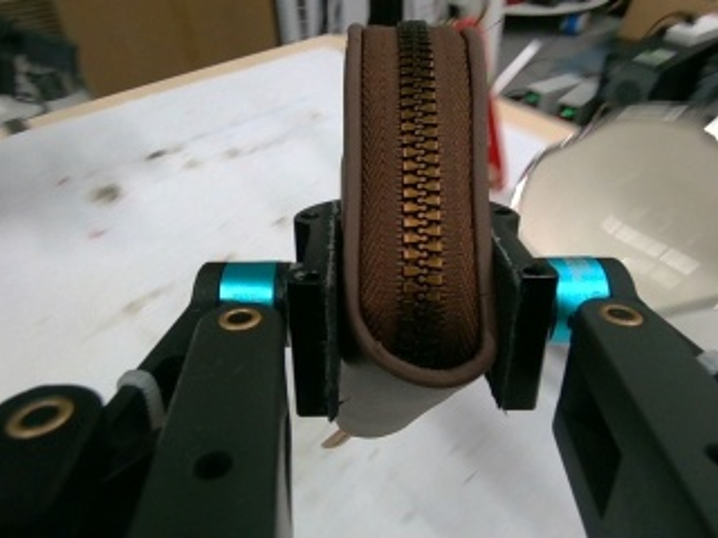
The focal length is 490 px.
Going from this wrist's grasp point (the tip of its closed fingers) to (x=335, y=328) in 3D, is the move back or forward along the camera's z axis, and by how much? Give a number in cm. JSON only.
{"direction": "back", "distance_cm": 2.1}

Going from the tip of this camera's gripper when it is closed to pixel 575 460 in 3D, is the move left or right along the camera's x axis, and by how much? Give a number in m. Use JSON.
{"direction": "right", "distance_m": 0.024}

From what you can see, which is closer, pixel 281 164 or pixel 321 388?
pixel 321 388

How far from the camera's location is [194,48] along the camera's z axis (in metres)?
1.30

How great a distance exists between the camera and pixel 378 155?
9.8 cm

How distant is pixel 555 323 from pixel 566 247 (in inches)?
6.89

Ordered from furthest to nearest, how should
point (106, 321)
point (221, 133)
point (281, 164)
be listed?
point (221, 133) → point (281, 164) → point (106, 321)

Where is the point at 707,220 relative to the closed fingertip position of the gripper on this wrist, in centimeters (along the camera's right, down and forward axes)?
(15.6, -2.9, 11.6)

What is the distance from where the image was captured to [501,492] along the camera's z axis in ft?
0.69

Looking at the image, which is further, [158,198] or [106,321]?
[158,198]

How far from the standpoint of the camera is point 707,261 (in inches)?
8.58

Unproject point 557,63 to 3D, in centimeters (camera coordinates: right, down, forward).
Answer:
(78.9, -81.7, 192.2)

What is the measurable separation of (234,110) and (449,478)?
427 mm

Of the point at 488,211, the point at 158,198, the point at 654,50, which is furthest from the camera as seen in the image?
the point at 654,50

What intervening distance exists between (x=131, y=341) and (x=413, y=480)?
178 mm

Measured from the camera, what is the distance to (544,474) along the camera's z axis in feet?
0.71

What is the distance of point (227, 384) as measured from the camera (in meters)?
0.06

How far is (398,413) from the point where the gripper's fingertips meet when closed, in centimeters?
2.7

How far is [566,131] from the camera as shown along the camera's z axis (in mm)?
449

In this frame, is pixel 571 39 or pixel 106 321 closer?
pixel 106 321

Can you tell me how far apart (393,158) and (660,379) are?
61 mm

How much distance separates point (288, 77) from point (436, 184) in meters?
0.53

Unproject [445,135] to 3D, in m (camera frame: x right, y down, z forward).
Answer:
(0.017, -0.027, 0.098)

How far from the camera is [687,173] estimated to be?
237mm

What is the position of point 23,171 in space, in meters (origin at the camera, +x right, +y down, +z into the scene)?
(-0.301, -0.088, 0.436)

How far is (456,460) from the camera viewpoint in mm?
222
